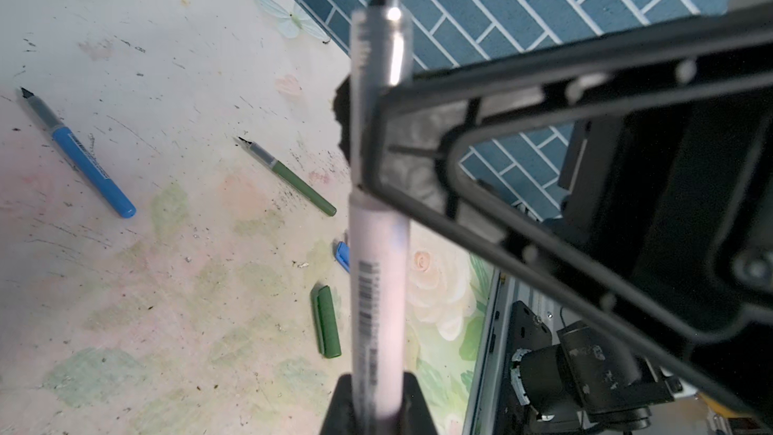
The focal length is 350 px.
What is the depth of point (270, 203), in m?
0.35
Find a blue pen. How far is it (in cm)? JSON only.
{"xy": [86, 160], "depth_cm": 27.1}
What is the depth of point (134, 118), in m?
0.32
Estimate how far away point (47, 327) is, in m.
0.22
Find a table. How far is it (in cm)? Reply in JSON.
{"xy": [45, 303], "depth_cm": 22.5}
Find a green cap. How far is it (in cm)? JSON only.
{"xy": [326, 319], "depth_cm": 31.7}
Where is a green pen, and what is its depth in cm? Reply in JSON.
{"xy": [297, 183], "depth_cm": 37.4}
